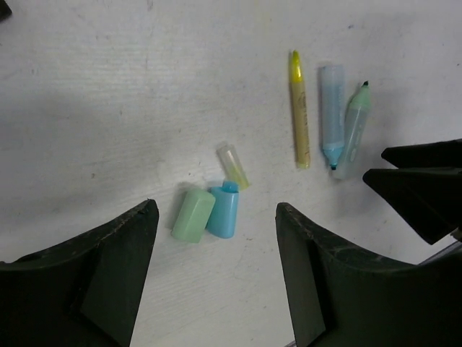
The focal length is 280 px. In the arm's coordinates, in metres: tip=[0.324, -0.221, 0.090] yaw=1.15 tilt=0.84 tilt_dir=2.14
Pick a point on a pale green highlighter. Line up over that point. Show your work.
Pale green highlighter: at (199, 202)
Spot straight below the gripper: (166, 179)
Gap right in the picture ≈ 0.019 m
Gap up in the picture ≈ -0.017 m
Picture right, in the arm's axes = (cos(yaw), sin(yaw)) = (cos(1.15), sin(1.15)) = (0.408, 0.913)
Picture up, in the arm's axes = (-sin(yaw), cos(yaw)) = (-0.913, 0.408)
Move = gap right × picture right + gap up × picture up = 0.019 × (0.408, 0.913) + (-0.017) × (-0.913, 0.408) = (0.023, 0.010) m
New position = tip + move = (0.324, -0.221) + (0.023, 0.010) = (0.347, -0.211) m
Length of the move = √(0.023² + 0.010²) = 0.025 m
Lined up before the move (within 0.02 m)? 0.025 ≥ 0.02, so no
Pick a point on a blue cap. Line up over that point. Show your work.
Blue cap: at (221, 220)
Spot straight below the gripper: (166, 179)
Gap right in the picture ≈ 0.038 m
Gap up in the picture ≈ -0.034 m
Picture right, in the arm's axes = (cos(yaw), sin(yaw)) = (cos(1.15), sin(1.15)) = (0.408, 0.913)
Picture up, in the arm's axes = (-sin(yaw), cos(yaw)) = (-0.913, 0.408)
Move = gap right × picture right + gap up × picture up = 0.038 × (0.408, 0.913) + (-0.034) × (-0.913, 0.408) = (0.047, 0.021) m
New position = tip + move = (0.324, -0.221) + (0.047, 0.021) = (0.371, -0.200) m
Length of the move = √(0.047² + 0.021²) = 0.051 m
Lined up before the move (within 0.02 m)? 0.051 ≥ 0.02, so no
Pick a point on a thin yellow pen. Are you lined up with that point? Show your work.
Thin yellow pen: at (297, 83)
Spot straight below the gripper: (166, 179)
Gap right in the picture ≈ 0.118 m
Gap up in the picture ≈ 0.075 m
Picture right, in the arm's axes = (cos(yaw), sin(yaw)) = (cos(1.15), sin(1.15)) = (0.408, 0.913)
Picture up, in the arm's axes = (-sin(yaw), cos(yaw)) = (-0.913, 0.408)
Move = gap right × picture right + gap up × picture up = 0.118 × (0.408, 0.913) + 0.075 × (-0.913, 0.408) = (-0.020, 0.138) m
New position = tip + move = (0.324, -0.221) + (-0.020, 0.138) = (0.304, -0.083) m
Length of the move = √((-0.020)² + 0.138²) = 0.139 m
Lined up (within 0.02 m)? 0.139 ≥ 0.02, so no
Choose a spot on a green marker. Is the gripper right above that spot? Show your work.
Green marker: at (359, 105)
Spot straight below the gripper: (166, 179)
Gap right in the picture ≈ 0.198 m
Gap up in the picture ≈ 0.057 m
Picture right, in the arm's axes = (cos(yaw), sin(yaw)) = (cos(1.15), sin(1.15)) = (0.408, 0.913)
Picture up, in the arm's axes = (-sin(yaw), cos(yaw)) = (-0.913, 0.408)
Move = gap right × picture right + gap up × picture up = 0.198 × (0.408, 0.913) + 0.057 × (-0.913, 0.408) = (0.029, 0.204) m
New position = tip + move = (0.324, -0.221) + (0.029, 0.204) = (0.353, -0.017) m
Length of the move = √(0.029² + 0.204²) = 0.206 m
Lined up (within 0.02 m)? 0.206 ≥ 0.02, so no
